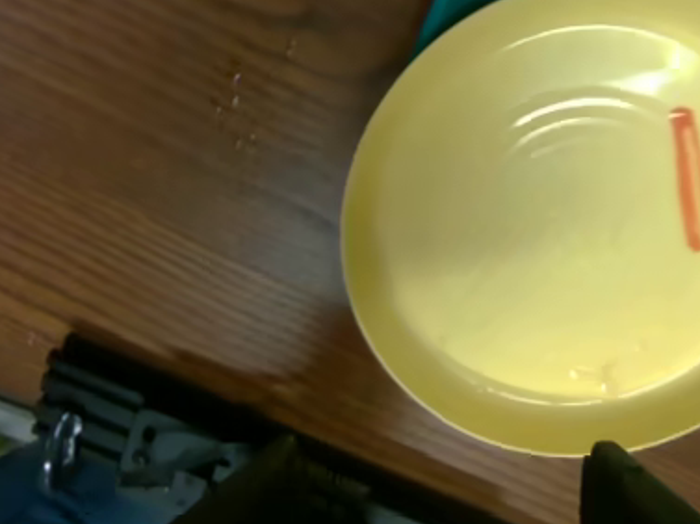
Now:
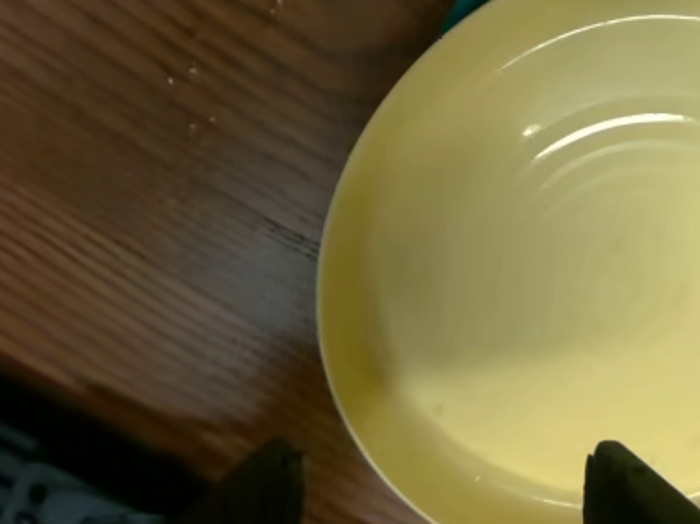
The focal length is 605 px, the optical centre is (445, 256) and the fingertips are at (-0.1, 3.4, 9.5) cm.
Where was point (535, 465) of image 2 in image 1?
[520, 373]
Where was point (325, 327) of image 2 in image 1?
[352, 281]
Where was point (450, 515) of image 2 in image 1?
[463, 417]
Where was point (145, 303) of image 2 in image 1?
[213, 282]
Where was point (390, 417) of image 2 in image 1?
[408, 346]
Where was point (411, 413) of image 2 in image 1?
[422, 342]
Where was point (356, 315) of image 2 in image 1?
[374, 271]
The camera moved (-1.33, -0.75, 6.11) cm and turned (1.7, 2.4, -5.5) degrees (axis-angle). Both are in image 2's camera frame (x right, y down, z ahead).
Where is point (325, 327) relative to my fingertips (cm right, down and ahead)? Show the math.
Same point in image 1: (352, 281)
Lens distortion: small
Without the rotation = (352, 281) rotated by (-1.7, -2.4, 5.5) degrees = (323, 289)
Disparity in y = 289 - 327 = -38 px
Pixels from centre = 289 - 256 = 33 px
Depth = (focal length * move down - pixels from centre * move ahead) / disparity = (605 * (-0.75) - 33 * 6.11) / (-38) = (-453.75 - 201.63) / (-38) = -655.38 / (-38) = 17.2 cm
Right of the camera = (x - centre x) * depth / focal length = (325 - 445) * 17.2 / 605 = -3.4 cm
Down from the camera = (y - centre y) * depth / focal length = (327 - 256) * 17.2 / 605 = 2.0 cm
Offset = (right, down, depth) - fingertips = (-3.4, 2.0, 17.2) - (-0.1, 3.4, 9.5) = (-3.3, -1.4, 7.7) cm
Would closing now pinch that exact spot? no
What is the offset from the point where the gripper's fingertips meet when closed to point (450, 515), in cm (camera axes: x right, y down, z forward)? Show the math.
Same point in image 1: (463, 417)
Lens distortion: small
Without the rotation = (463, 417) rotated by (-1.7, -2.4, 5.5) degrees = (421, 436)
Disparity in y = 436 - 515 = -79 px
Pixels from centre = 436 - 256 = 180 px
Depth = (focal length * move down - pixels from centre * move ahead) / disparity = (605 * (-0.75) - 180 * 6.11) / (-79) = (-453.75 - 1099.8) / (-79) = -1553.55 / (-79) = 19.7 cm
Right of the camera = (x - centre x) * depth / focal length = (450 - 445) * 19.7 / 605 = 0.2 cm
Down from the camera = (y - centre y) * depth / focal length = (515 - 256) * 19.7 / 605 = 8.4 cm
Offset = (right, down, depth) - fingertips = (0.2, 8.4, 19.7) - (-0.1, 3.4, 9.5) = (0.3, 5.0, 10.2) cm
Would closing now pinch that exact spot? no
